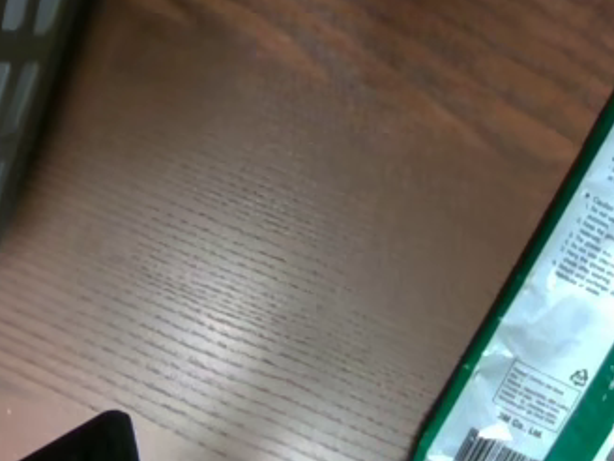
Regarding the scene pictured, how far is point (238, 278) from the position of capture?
27.6 cm

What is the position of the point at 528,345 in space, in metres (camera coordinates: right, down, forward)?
(0.099, 0.051, 0.260)

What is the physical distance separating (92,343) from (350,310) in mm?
118

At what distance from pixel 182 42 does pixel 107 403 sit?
16.6 cm

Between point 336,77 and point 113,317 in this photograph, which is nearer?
point 336,77

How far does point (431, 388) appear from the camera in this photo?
0.28 m

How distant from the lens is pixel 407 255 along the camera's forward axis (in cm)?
26.7

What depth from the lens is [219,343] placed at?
28.3cm

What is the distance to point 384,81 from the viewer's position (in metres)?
0.25

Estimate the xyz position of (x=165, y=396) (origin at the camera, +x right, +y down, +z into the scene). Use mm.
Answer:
(-64, 77, 290)

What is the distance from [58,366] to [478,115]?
0.718ft

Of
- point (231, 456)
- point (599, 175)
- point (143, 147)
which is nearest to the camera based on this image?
point (599, 175)

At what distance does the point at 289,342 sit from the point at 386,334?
4.4cm

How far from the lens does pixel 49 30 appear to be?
213 millimetres

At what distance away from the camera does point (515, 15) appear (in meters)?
0.24

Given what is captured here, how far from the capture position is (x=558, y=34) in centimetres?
24.3

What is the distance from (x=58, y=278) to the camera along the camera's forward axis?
282 millimetres

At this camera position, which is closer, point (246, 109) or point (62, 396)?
point (246, 109)

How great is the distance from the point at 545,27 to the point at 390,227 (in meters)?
0.11

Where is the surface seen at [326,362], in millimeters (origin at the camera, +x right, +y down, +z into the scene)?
(10, 61, 281)

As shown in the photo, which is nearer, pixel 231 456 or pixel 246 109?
pixel 246 109

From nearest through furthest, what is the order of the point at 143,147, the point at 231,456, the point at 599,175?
1. the point at 599,175
2. the point at 143,147
3. the point at 231,456

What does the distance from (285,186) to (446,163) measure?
7.0 centimetres
